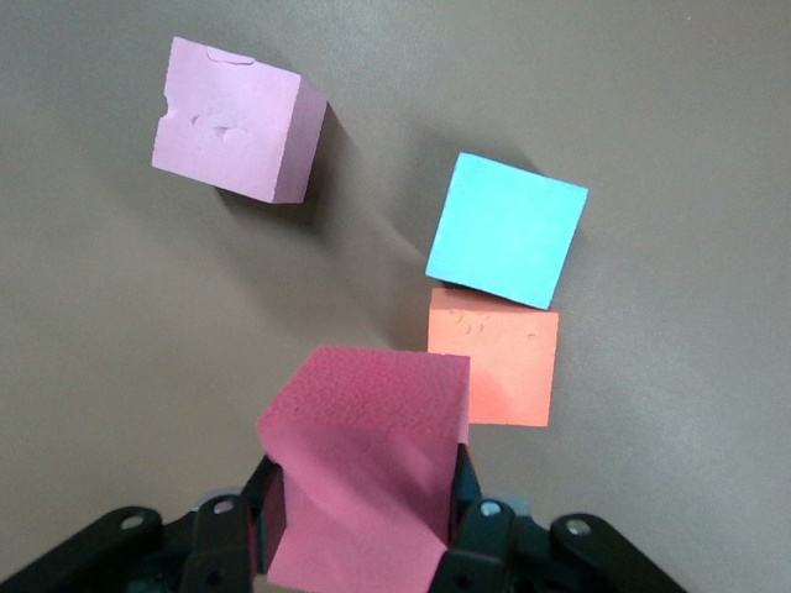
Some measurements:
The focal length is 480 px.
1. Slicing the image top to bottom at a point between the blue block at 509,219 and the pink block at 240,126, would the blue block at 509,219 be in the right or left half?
right
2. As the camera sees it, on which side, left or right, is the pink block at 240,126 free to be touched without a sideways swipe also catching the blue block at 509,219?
left
